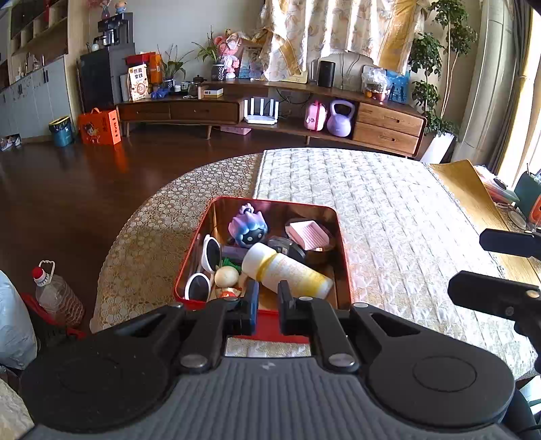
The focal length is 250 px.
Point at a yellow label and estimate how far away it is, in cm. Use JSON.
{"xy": [287, 271], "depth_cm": 28.4}
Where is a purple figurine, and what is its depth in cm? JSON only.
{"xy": [249, 227], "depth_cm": 33.9}
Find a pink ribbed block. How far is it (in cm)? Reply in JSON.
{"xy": [306, 234], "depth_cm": 33.3}
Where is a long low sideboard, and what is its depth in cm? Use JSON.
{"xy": [219, 111], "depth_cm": 174.4}
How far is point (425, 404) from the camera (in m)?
0.038
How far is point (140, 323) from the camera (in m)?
0.078
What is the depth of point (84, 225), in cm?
112.2
